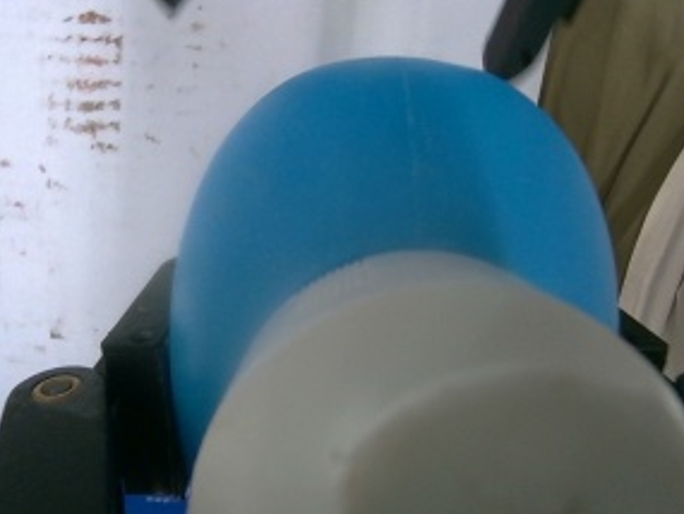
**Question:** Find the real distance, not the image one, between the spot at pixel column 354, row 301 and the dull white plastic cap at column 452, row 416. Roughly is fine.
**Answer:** 2 cm

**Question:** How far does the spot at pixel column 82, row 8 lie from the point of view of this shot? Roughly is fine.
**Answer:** 26 cm

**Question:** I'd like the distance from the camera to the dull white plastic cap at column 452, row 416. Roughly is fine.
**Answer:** 6 cm

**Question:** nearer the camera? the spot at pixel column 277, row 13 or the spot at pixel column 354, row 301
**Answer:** The spot at pixel column 354, row 301

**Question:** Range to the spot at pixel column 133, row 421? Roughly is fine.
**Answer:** 9 cm

